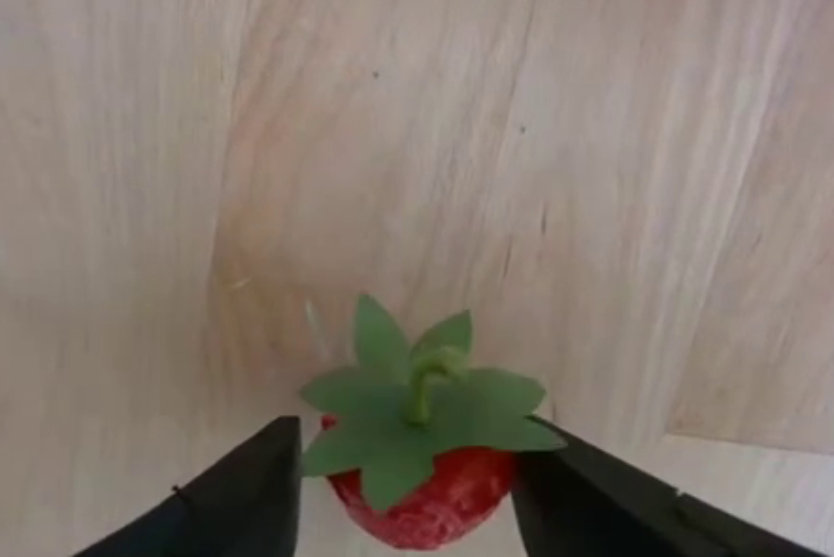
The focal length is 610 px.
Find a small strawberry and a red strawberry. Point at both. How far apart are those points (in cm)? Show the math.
Small strawberry: at (427, 429), depth ≈ 9.6 cm
Red strawberry: at (451, 503), depth ≈ 9.2 cm
Offset across the image ≈ 1.1 cm
Depth offset = 9.6 - 9.2 = 0.4 cm
Distance = √(offset across the image² + depth offset²) = √(1.1² + 0.4²) = 1.2 cm
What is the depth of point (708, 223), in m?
0.115
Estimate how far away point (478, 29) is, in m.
0.104
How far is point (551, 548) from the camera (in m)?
0.086
